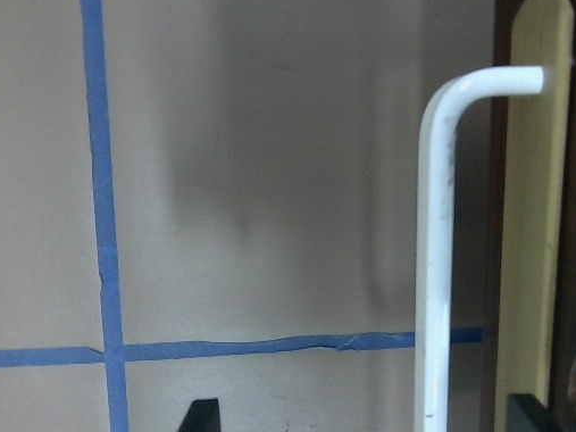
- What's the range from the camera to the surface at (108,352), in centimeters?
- I'd say 30 cm.
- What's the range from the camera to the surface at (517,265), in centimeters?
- I'd say 16 cm.
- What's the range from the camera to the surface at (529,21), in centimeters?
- I'd say 15 cm.
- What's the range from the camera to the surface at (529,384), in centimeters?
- I'd say 15 cm.
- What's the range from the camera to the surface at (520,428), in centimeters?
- I'd say 13 cm.
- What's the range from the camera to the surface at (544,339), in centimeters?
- I'd say 15 cm.
